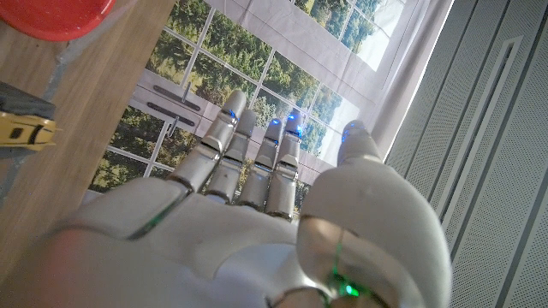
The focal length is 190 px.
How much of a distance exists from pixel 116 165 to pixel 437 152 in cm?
165.2

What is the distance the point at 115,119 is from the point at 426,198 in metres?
1.557

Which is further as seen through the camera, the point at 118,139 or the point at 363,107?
the point at 363,107

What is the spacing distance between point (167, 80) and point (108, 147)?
0.223 metres

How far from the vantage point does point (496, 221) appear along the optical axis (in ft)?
3.067

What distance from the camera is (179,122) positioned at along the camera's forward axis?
1.806ft

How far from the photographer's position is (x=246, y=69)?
59.2 cm

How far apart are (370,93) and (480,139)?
0.883 meters

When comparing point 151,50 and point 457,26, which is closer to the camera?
point 151,50

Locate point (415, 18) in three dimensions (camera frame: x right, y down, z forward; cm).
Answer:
(55.0, -52.4, 76.1)

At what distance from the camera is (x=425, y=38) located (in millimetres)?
787

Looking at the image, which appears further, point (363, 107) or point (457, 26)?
point (457, 26)

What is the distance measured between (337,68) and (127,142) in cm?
69.7

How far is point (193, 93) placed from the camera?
0.551 m

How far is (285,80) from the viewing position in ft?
2.090

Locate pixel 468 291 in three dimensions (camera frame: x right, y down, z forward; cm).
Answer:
(92.2, 58.2, 92.3)

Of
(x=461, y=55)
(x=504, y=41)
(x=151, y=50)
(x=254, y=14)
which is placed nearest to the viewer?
(x=151, y=50)

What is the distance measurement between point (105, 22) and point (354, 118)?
28.61 inches

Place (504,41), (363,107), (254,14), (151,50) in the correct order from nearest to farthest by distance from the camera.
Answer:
(151,50)
(254,14)
(363,107)
(504,41)

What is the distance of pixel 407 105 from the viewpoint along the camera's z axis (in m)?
0.782

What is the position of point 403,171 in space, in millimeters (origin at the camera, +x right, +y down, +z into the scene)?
(912, 72, 1382)

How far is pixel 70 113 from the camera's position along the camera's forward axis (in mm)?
315

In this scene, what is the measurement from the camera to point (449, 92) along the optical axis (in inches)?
52.68
